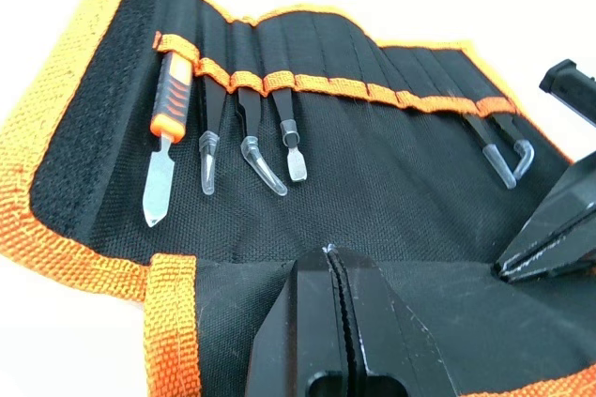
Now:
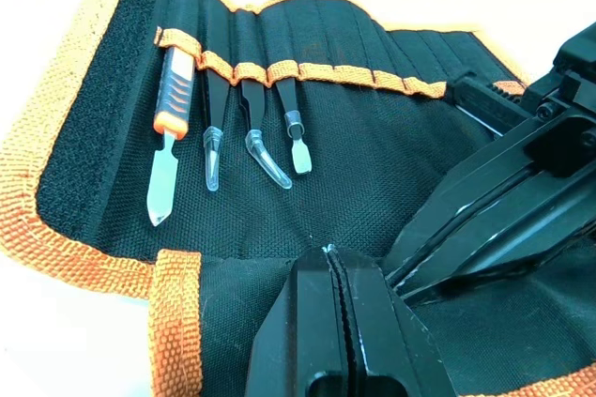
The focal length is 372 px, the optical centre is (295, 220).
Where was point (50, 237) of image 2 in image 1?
[42, 234]
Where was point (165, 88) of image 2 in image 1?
[163, 91]
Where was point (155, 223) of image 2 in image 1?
[150, 224]
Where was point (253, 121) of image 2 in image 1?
[249, 128]
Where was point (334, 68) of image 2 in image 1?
[329, 80]
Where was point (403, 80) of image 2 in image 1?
[396, 93]
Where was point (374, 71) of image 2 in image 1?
[368, 84]
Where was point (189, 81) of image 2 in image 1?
[186, 85]
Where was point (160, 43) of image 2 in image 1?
[158, 48]
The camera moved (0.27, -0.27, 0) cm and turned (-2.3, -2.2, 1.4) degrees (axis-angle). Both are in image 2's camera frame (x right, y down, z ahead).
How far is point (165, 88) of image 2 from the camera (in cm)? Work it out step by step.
In image 1: (163, 91)
Lens distortion: small
With the camera's turn undone = (163, 91) rotated by (2.3, 2.2, -1.4) degrees = (174, 79)
Shift in x = 174 - 165 = 9 px, too small to triangulate
Depth by eye ≈ 12.4 cm
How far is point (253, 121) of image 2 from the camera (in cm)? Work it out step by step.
In image 1: (249, 128)
Lens distortion: small
With the camera's turn undone = (249, 128) rotated by (2.3, 2.2, -1.4) degrees = (261, 113)
Shift in x = 261 - 253 = 8 px, too small to triangulate
Depth by eye ≈ 13.4 cm
